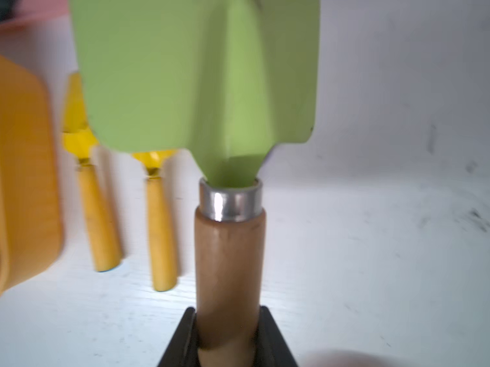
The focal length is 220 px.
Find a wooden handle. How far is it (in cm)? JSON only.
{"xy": [228, 242], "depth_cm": 6.4}
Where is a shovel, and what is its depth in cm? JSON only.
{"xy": [198, 75], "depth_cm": 5.6}
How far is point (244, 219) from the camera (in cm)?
6.4
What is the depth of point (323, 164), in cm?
19.2
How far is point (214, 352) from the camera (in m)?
0.071
